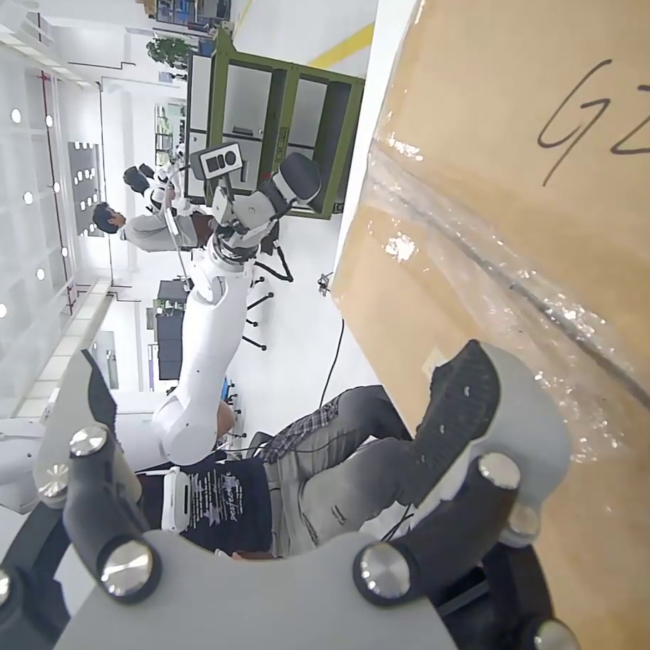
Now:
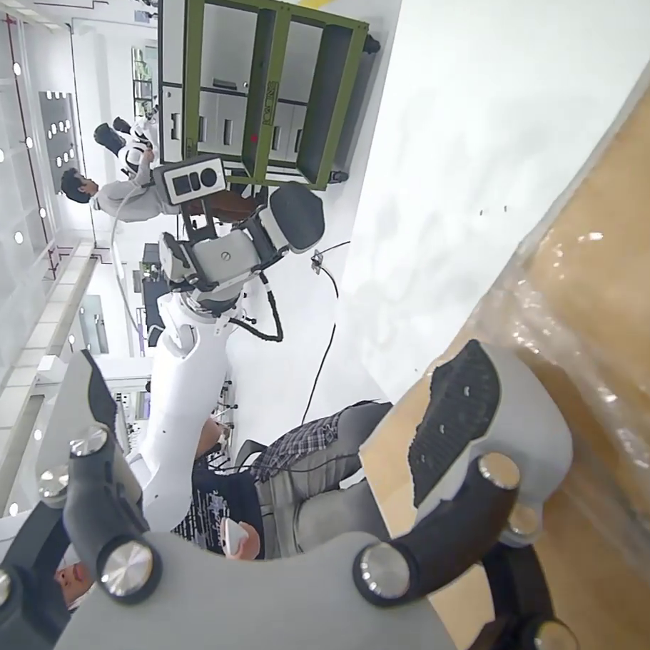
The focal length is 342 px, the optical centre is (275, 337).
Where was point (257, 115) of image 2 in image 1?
[270, 155]
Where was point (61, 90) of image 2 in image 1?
[89, 141]
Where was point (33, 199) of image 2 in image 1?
[56, 239]
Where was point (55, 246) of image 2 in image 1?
[74, 283]
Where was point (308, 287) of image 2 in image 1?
[316, 308]
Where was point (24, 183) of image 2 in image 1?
[49, 224]
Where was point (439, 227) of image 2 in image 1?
hidden
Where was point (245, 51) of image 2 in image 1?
[260, 104]
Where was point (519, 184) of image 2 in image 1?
hidden
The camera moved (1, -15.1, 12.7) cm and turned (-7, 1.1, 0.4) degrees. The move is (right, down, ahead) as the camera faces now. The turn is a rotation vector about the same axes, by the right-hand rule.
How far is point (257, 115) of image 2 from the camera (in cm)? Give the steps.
Same point in image 1: (270, 155)
Lens distortion: too large to triangulate
Depth by eye ≈ 142.0 cm
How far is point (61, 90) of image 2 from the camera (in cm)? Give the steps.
Same point in image 1: (89, 141)
Lens distortion: too large to triangulate
Depth by eye ≈ 509.5 cm
